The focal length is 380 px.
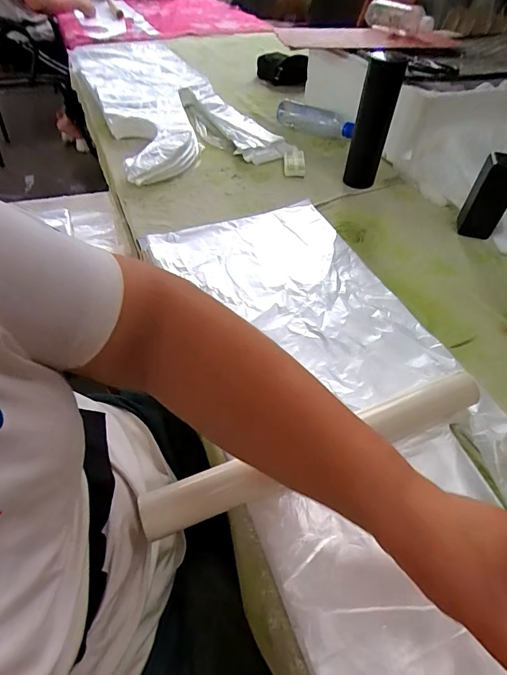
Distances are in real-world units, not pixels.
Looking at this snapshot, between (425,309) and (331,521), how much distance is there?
362mm

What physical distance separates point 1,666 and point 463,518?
0.260 metres

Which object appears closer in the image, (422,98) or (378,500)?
(378,500)

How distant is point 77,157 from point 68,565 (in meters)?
2.514

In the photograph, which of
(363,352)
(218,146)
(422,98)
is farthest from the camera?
(218,146)

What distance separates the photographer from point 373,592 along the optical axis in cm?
31.9

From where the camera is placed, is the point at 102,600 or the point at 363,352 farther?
the point at 363,352

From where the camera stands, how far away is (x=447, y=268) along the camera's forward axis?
62.8 centimetres

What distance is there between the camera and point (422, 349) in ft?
1.631

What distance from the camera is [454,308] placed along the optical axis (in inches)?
22.53

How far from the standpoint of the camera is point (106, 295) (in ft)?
0.802

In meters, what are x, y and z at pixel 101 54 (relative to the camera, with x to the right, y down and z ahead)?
(-0.454, -0.844, 1.144)

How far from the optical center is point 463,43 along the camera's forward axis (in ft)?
3.301

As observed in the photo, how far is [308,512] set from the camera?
0.360 metres

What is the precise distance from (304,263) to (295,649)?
46.7 centimetres

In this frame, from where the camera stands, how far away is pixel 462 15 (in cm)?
153.6

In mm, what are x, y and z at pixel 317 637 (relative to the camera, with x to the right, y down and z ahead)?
(49, 231, 295)

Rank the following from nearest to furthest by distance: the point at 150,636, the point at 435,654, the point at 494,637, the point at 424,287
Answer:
the point at 494,637, the point at 435,654, the point at 150,636, the point at 424,287

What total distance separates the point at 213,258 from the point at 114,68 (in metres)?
0.929

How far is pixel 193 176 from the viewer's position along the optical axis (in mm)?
811

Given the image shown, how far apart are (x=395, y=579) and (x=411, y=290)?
1.372ft

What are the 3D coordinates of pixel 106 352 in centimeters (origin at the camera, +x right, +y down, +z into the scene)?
(-11.2, 1.1, 29.5)
